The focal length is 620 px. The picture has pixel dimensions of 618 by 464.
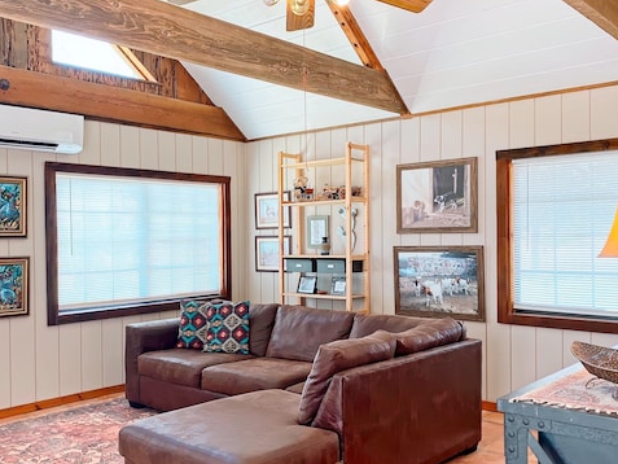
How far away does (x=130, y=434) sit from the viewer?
9.71ft

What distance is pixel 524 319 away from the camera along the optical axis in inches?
183

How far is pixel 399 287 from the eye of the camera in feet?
17.7

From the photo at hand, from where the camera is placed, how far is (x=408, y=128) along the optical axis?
212 inches

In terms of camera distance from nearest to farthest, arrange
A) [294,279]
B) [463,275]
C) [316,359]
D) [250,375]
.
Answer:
[316,359], [250,375], [463,275], [294,279]

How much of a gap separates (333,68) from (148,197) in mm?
2276

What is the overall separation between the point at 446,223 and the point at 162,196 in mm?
2738

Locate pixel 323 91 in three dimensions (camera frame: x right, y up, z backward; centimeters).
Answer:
(11, 106, -466)

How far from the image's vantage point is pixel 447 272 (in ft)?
16.7

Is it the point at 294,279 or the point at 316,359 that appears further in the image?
the point at 294,279

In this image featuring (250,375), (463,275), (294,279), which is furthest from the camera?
(294,279)

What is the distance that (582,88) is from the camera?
4399 mm

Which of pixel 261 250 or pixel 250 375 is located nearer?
pixel 250 375

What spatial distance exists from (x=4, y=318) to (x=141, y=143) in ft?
6.37

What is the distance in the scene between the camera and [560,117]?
14.8 feet

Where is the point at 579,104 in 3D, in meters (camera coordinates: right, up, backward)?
(1.95, 0.92, -4.42)

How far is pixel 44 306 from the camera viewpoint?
5059 mm

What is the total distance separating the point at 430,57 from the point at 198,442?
336 centimetres

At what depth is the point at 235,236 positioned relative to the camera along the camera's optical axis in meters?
6.67

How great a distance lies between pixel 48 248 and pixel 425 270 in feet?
10.3

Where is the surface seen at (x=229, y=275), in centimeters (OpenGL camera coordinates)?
(-85, -47, -662)

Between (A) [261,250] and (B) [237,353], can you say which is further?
(A) [261,250]

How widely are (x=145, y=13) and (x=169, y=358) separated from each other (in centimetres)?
255
